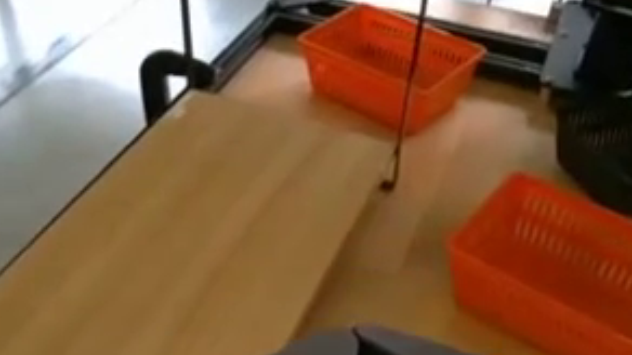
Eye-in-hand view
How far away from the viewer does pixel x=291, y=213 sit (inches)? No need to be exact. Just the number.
21
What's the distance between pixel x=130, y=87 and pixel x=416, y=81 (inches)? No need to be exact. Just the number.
68
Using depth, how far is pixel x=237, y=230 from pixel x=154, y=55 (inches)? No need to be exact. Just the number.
11
